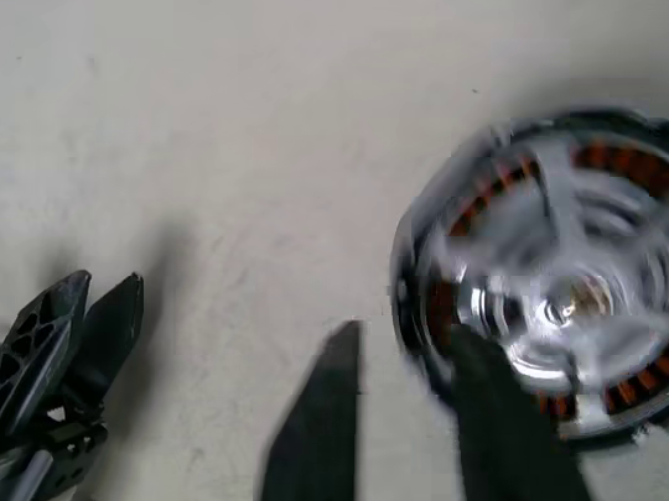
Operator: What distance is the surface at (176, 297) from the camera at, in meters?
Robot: Depth: 0.222 meters.
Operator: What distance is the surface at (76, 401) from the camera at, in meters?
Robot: Depth: 0.215 meters.
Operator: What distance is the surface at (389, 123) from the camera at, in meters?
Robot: Depth: 0.174 meters.
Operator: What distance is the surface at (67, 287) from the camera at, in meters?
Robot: Depth: 0.199 meters.
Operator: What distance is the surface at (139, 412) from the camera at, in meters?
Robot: Depth: 0.236 meters.
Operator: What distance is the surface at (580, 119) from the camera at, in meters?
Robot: Depth: 0.101 meters.
